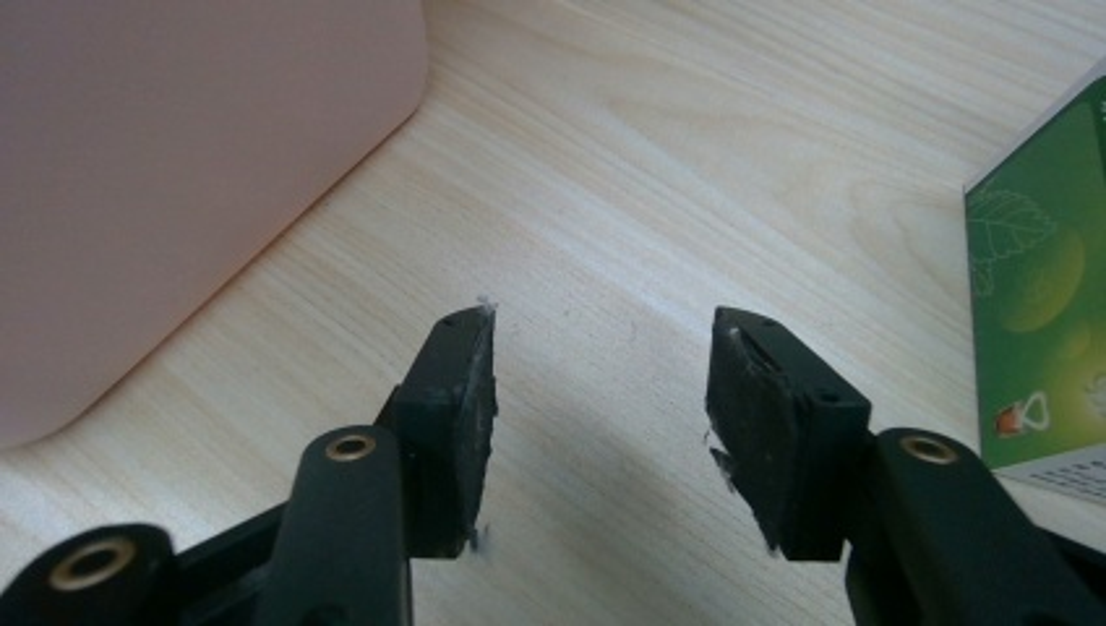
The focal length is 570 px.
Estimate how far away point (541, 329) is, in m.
0.138
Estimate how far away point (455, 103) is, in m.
0.169
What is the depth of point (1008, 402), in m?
0.124
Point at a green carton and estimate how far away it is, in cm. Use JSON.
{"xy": [1034, 202], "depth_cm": 13.3}
